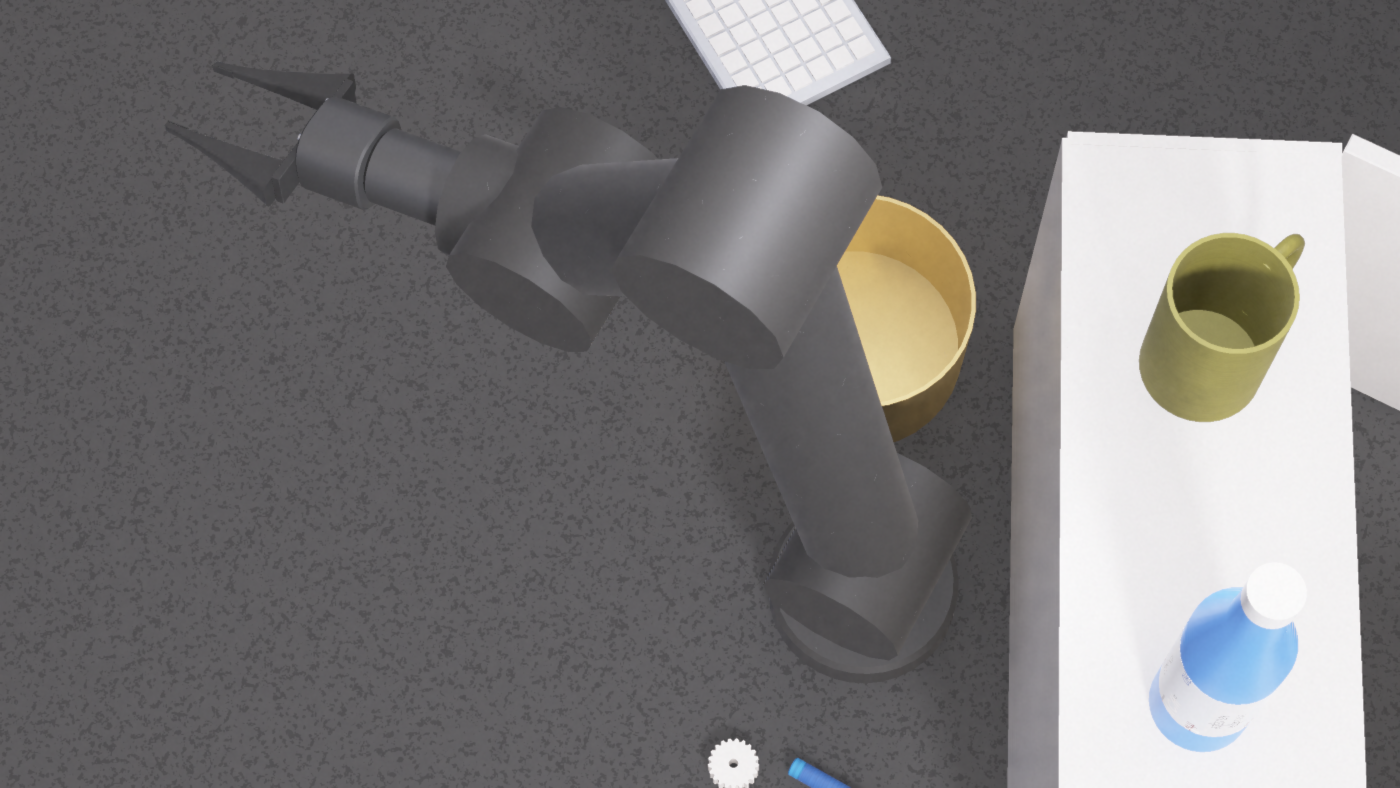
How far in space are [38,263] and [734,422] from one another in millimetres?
560

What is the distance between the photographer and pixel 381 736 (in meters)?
1.794

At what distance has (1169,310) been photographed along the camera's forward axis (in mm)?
1435

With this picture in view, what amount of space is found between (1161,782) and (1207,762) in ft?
0.099

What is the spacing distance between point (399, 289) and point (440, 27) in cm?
23.2

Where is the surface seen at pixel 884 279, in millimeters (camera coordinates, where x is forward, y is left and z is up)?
(1911, -143, 88)

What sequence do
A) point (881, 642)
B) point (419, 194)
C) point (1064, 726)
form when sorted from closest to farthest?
point (1064, 726) < point (419, 194) < point (881, 642)

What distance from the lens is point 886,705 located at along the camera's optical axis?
1.795 metres

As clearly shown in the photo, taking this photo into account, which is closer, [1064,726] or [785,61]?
[1064,726]

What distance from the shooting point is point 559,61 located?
199.0cm

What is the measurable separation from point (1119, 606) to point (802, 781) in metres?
0.366

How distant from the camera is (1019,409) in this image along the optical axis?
181.6 centimetres

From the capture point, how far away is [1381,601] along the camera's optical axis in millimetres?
1815

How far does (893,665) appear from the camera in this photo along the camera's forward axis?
1771 mm

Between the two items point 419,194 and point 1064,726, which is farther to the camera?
point 419,194

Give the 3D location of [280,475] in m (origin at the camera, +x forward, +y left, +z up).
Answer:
(1.868, 0.317, -0.062)

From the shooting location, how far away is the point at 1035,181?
194.3 cm
